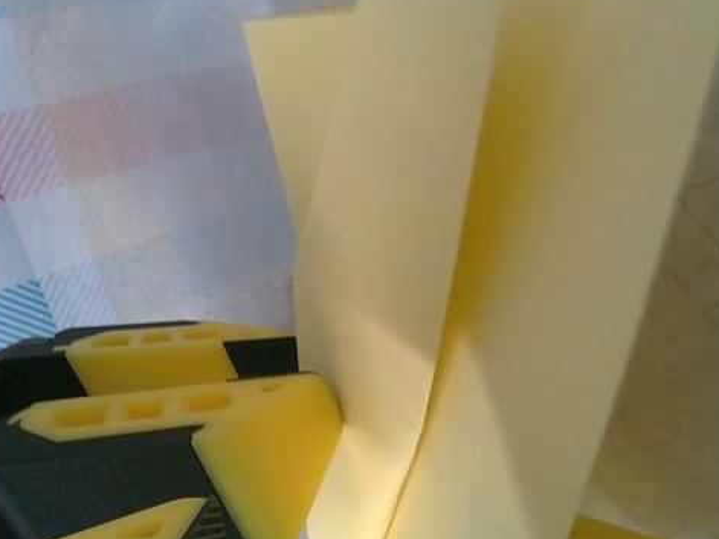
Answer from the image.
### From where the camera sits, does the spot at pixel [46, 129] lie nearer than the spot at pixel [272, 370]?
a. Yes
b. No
b

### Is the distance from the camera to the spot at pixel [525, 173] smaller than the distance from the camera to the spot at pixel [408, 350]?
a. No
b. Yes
b

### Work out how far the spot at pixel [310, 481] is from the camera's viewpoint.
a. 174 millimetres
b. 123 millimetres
b

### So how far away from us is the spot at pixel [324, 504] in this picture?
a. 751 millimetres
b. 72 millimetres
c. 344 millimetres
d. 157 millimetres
d

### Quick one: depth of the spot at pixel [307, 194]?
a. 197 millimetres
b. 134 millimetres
b

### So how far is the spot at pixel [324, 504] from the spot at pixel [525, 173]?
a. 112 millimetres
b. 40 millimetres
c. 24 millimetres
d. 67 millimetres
a

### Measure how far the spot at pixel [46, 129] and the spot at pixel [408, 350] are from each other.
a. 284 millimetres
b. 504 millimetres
a

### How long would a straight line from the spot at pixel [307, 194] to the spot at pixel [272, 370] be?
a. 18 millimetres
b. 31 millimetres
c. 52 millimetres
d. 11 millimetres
c

